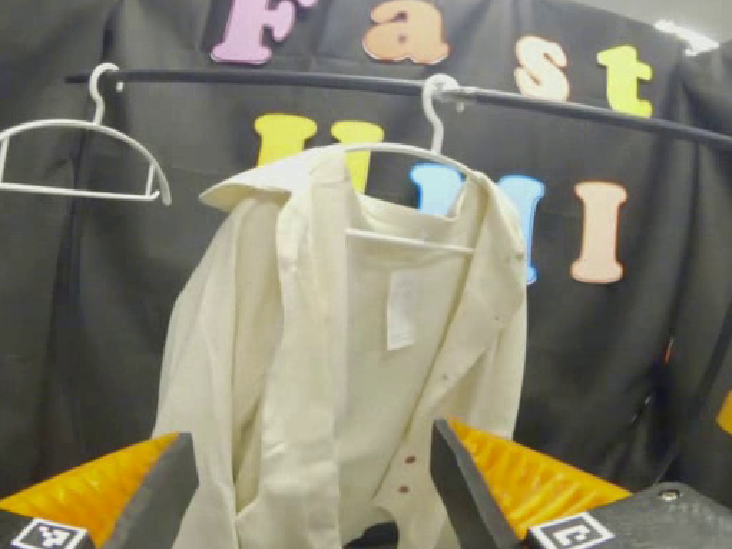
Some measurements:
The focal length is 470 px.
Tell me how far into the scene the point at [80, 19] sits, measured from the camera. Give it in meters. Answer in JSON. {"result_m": 0.930}
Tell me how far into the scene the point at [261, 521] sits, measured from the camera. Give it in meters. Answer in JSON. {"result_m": 0.432}
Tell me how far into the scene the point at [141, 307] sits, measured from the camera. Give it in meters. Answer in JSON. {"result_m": 1.104}
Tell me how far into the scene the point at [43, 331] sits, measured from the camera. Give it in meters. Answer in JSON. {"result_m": 1.020}
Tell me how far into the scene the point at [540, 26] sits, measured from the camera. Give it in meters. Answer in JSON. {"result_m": 1.088}
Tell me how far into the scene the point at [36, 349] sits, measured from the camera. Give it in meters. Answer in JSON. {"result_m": 0.995}
